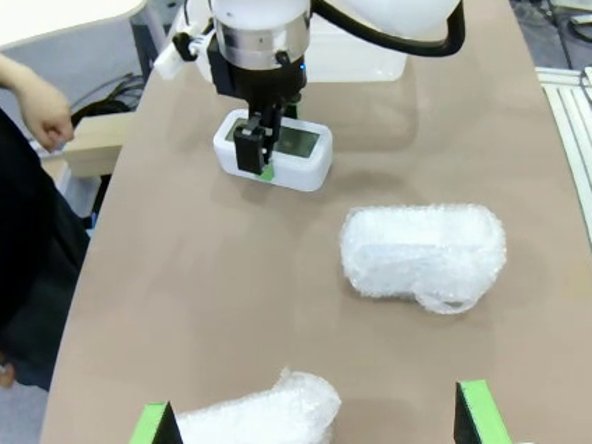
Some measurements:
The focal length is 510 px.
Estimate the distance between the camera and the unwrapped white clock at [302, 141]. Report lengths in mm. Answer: 587
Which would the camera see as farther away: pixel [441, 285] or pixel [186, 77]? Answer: pixel [186, 77]
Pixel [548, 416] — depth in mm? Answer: 424
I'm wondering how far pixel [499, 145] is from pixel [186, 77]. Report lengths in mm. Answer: 467
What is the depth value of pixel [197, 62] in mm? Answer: 751
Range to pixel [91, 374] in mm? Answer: 496
